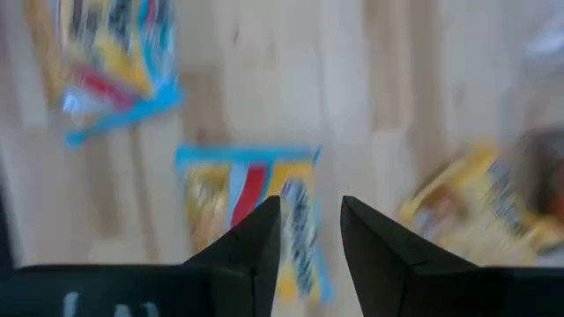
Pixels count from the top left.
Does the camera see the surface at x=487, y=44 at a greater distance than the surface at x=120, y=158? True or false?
True.

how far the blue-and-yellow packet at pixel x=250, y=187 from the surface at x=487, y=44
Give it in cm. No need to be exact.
About 28 cm.

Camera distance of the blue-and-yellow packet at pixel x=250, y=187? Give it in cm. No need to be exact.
About 25 cm.

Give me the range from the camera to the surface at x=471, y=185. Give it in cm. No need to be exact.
About 25 cm.

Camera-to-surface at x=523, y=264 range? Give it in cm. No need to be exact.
About 25 cm.

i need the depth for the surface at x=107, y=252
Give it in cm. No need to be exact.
About 24 cm.

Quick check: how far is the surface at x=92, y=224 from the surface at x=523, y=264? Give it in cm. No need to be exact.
About 38 cm.

